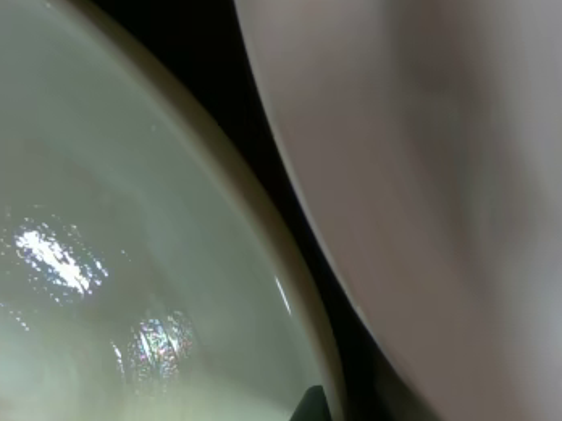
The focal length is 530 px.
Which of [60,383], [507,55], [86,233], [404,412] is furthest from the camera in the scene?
[60,383]

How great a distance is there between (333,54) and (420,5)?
0.54 inches

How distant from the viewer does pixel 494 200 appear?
0.247 ft

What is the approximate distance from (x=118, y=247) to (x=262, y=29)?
5.5 cm

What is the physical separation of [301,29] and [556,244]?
4.9 centimetres

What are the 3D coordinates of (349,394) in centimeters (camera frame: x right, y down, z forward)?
(1.2, 3.2, 8.9)

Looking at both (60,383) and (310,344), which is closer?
(310,344)

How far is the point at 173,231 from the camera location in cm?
10.1

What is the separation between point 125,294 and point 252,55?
6.0cm

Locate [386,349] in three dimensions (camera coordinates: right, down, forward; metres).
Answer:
(0.018, 0.023, 0.086)

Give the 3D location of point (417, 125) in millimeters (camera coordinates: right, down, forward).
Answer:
(20, -13, 75)

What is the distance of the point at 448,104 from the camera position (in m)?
0.073

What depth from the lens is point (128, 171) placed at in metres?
0.099

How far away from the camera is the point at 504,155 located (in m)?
0.072

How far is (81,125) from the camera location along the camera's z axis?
0.099 meters

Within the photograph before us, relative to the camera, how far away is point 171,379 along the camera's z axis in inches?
4.65

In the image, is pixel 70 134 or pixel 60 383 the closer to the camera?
pixel 70 134

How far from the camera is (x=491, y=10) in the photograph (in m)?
0.066

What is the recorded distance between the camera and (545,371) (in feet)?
0.261

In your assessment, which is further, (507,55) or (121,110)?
(121,110)

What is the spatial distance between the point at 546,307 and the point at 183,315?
0.226ft

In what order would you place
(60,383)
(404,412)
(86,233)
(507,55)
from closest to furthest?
(507,55) → (404,412) → (86,233) → (60,383)

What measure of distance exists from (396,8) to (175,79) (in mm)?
39
